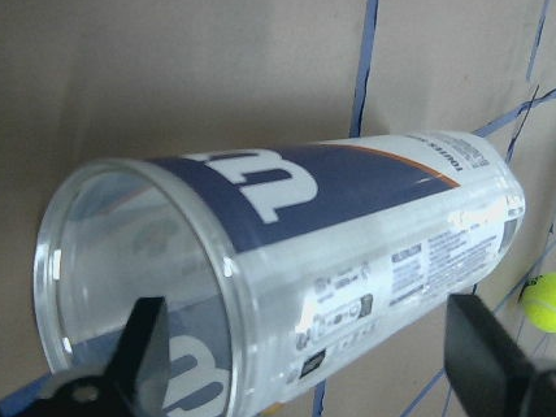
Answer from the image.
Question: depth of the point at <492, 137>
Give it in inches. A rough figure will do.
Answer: Roughly 17 inches from the viewpoint.

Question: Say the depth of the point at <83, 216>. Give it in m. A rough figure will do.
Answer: Depth: 0.16 meters.

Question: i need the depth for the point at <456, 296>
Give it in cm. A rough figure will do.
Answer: 15 centimeters, roughly.

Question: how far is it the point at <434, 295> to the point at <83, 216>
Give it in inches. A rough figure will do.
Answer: That's roughly 5 inches.

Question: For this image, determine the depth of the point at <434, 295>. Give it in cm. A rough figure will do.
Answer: 21 centimeters or so.

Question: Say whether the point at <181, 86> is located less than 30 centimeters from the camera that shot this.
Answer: Yes

